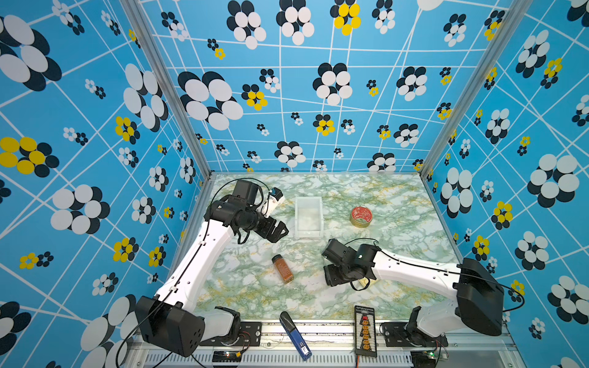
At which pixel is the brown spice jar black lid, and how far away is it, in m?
(287, 277), 0.841 m
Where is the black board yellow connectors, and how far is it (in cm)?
(364, 328), 74.3 cm
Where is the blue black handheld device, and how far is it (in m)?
(285, 319), 0.733 m
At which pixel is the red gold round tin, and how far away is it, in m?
(360, 216), 1.004 m
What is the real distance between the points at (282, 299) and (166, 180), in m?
0.655
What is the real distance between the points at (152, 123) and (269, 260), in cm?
68.7
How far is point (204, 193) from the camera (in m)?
1.175
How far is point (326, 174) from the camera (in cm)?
121.9
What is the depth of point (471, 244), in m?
0.912
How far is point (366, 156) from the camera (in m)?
1.195
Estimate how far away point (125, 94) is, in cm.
69.3
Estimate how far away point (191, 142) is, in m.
1.076
